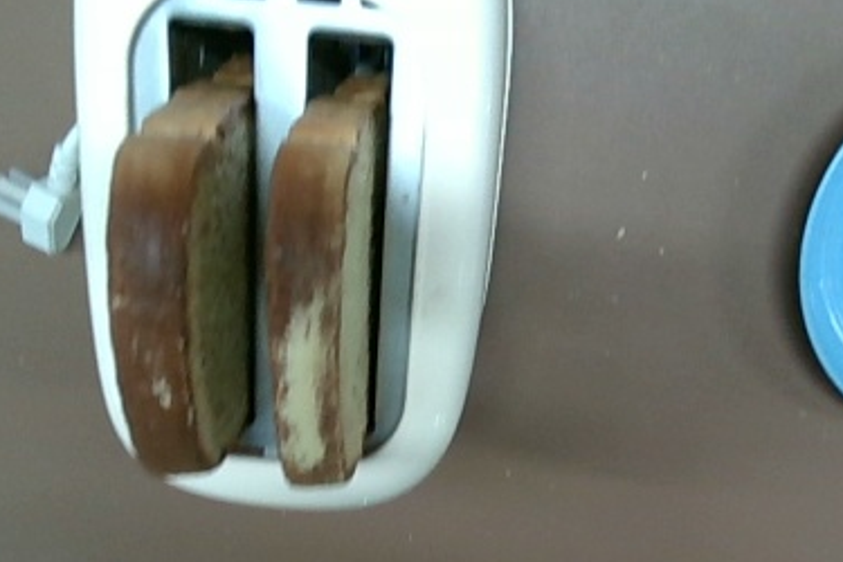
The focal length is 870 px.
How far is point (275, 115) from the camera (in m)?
0.265
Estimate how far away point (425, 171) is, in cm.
26.6
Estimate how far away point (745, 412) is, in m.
0.468
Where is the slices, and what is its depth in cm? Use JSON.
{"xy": [185, 277], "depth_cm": 21.5}
